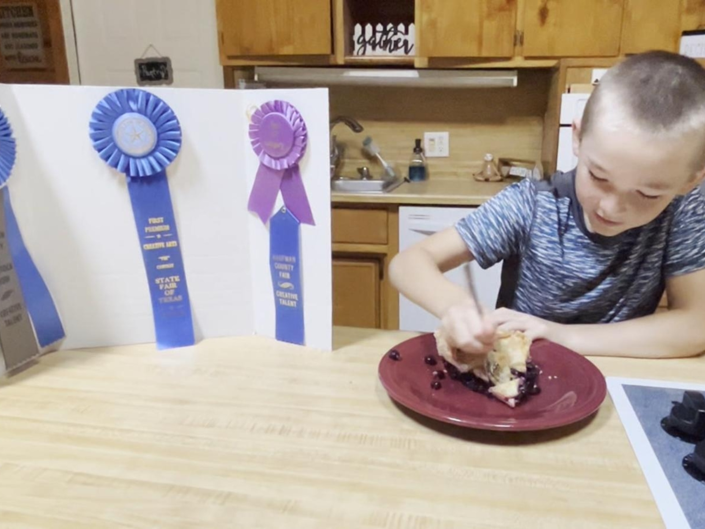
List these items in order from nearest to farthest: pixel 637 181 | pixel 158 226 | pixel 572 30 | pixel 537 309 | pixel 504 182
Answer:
1. pixel 637 181
2. pixel 158 226
3. pixel 537 309
4. pixel 572 30
5. pixel 504 182

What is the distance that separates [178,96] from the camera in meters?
0.81

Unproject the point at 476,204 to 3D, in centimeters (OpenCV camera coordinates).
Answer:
(47, -23, 225)

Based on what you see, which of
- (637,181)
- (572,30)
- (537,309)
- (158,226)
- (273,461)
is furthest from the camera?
(572,30)

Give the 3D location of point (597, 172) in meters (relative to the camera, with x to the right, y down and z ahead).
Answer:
(0.31, -0.12, 0.74)

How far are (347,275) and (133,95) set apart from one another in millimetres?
1723

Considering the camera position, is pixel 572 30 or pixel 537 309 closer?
pixel 537 309

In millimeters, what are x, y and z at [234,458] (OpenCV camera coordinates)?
(-114, 188, 592)

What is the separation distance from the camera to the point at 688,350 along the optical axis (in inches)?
32.1

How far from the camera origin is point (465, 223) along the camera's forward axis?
1041 mm

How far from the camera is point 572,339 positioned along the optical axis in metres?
0.83

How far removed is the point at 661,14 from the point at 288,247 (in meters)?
1.94

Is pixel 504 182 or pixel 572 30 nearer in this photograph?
pixel 572 30

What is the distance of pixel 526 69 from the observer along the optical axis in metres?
2.57

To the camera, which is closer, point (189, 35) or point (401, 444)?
point (401, 444)

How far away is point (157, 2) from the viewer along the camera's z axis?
9.63 feet

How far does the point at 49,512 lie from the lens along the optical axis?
0.53m

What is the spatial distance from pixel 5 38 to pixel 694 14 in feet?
10.5

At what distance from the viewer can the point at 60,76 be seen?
122 inches

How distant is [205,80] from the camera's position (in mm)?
2967

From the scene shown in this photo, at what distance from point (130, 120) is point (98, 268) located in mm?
206

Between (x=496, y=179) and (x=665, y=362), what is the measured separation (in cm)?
193

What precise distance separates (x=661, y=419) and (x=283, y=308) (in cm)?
50
